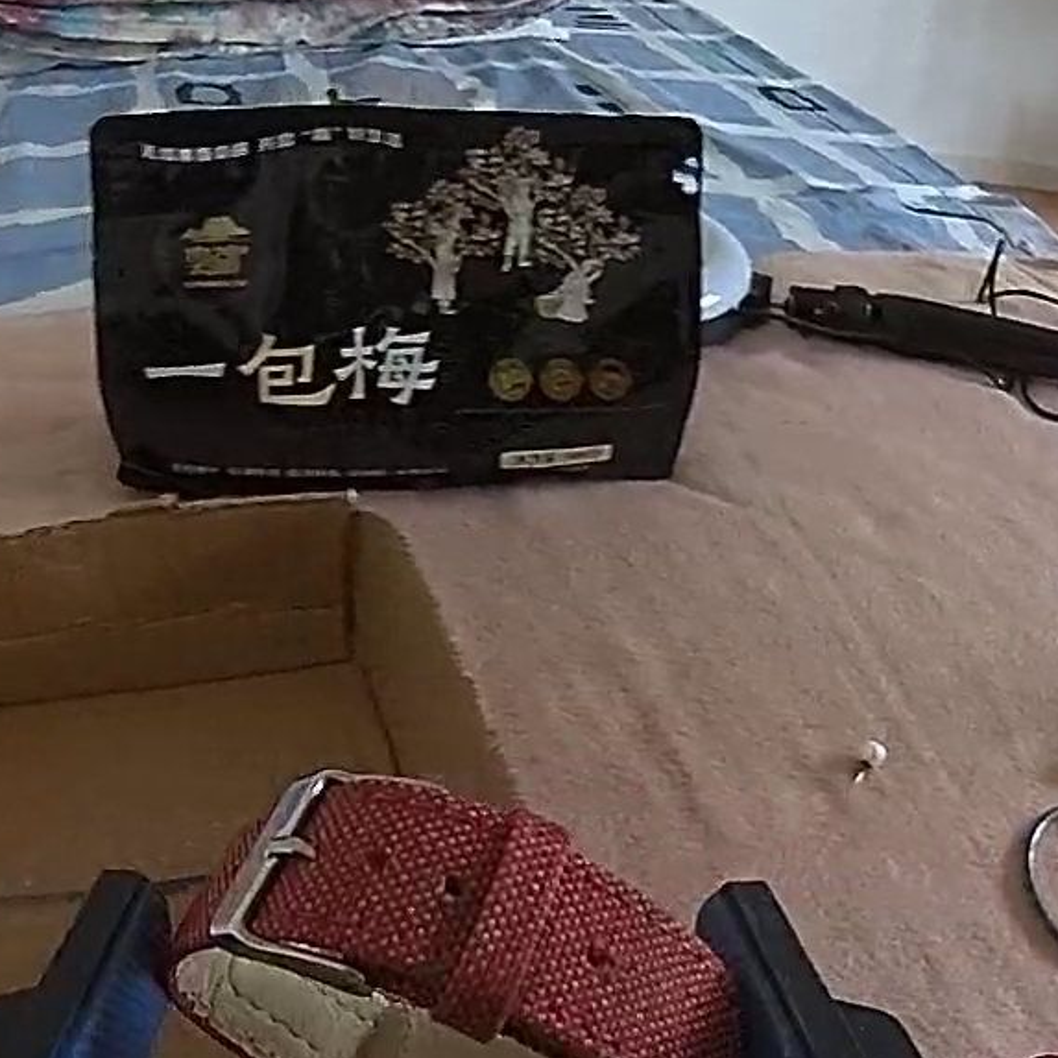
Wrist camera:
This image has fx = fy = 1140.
estimated width of the black snack bag - 5.8 inches
the red-strapped watch camera range - 3.6 inches
the black snack bag or the cardboard box seen at [10, 715] nearer camera - The cardboard box
